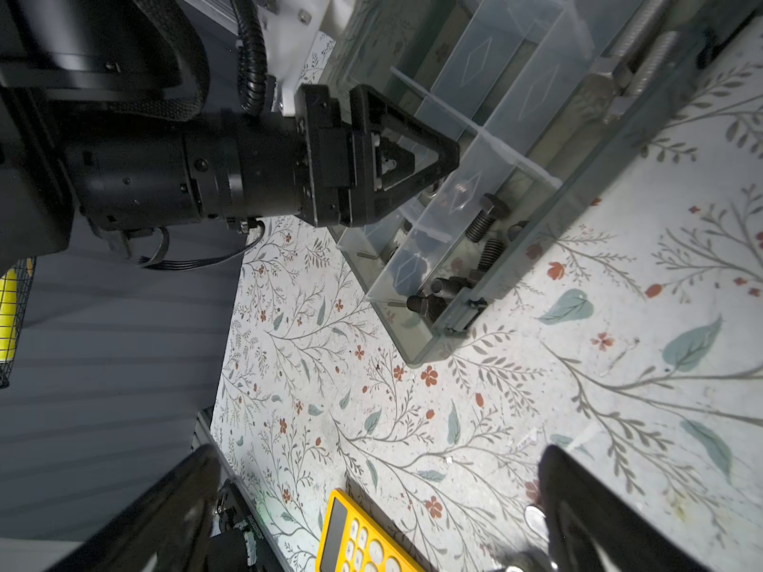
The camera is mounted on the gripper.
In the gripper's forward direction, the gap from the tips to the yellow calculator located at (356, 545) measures 9.8 centimeters.
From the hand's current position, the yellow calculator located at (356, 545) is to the left.
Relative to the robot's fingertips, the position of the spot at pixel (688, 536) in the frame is lower.
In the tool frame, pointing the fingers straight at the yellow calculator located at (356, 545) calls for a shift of 1.9 centimeters left and 24.8 centimeters down.
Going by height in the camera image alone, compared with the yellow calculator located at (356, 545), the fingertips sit higher.
